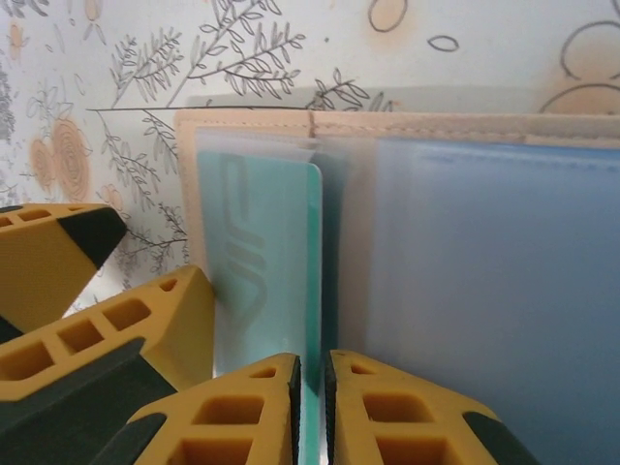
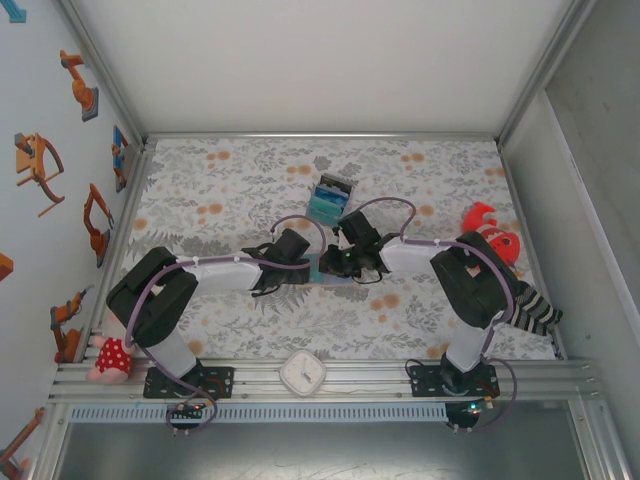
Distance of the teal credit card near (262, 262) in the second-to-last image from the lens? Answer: 11.0cm.
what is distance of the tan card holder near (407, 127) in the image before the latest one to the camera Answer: 8.1cm.
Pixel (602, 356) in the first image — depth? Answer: 6.7cm.
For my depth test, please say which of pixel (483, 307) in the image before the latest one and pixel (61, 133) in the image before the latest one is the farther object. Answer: Pixel (61, 133) in the image before the latest one.
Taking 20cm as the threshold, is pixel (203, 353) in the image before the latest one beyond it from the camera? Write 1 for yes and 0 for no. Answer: 0
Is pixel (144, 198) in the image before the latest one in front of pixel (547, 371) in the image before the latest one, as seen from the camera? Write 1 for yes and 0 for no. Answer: 0
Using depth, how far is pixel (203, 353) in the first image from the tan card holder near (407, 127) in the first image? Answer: 8.4cm.
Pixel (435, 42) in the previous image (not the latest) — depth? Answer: 7.4cm.
